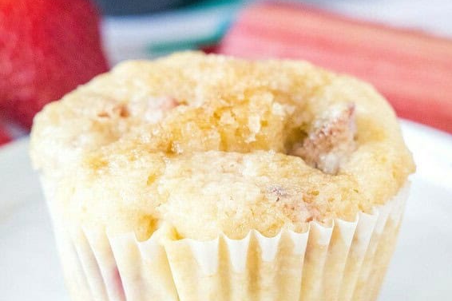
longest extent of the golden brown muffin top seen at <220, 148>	7.2 centimetres
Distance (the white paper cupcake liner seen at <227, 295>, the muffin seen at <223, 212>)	1.8 centimetres
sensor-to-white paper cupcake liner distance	26.2 centimetres
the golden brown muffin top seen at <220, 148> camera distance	27.1 centimetres
